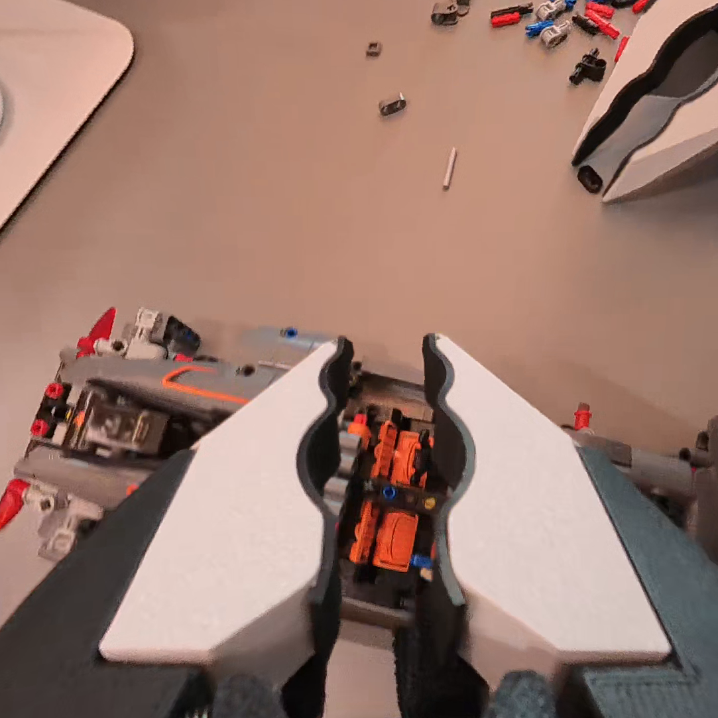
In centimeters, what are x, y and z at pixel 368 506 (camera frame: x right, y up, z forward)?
(0.4, -6.0, 20.8)

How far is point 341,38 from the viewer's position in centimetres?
33.8

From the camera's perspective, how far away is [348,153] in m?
0.309

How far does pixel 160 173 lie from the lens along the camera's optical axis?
32.5 cm

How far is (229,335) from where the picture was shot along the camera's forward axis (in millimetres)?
282

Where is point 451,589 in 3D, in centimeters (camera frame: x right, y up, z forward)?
(1.2, -3.1, 6.8)

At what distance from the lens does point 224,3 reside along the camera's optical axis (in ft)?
1.191

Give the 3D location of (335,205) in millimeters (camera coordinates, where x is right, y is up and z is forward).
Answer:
(-12, 82, 298)

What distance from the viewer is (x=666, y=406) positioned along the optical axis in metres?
0.233

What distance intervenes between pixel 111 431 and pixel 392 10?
0.295 meters

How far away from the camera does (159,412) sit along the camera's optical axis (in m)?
0.208

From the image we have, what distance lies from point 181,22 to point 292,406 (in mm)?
354

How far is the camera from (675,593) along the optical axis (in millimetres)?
65

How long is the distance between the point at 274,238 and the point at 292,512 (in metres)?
0.237

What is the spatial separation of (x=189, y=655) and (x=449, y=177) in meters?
0.272

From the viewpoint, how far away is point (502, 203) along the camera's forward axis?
28.2 cm

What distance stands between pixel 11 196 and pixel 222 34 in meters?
0.161
